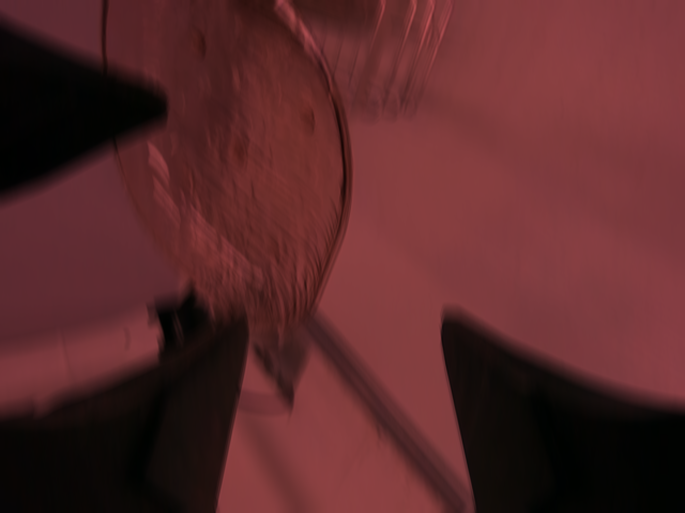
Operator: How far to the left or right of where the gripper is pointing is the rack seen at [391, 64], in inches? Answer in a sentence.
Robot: Relative to the jaws, the side-to-side position of the rack seen at [391, 64] is 2 in to the right.
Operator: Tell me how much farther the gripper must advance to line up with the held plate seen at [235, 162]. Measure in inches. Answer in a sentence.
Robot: Moving straight along its axis, the tool tip reaches the level of the held plate seen at [235, 162] after 3 in.
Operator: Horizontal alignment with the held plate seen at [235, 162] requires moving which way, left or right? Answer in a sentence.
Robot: To center on the held plate seen at [235, 162], the arm must translate left.
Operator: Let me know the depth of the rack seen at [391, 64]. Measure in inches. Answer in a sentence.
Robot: The rack seen at [391, 64] appears at a camera distance of 17 in.
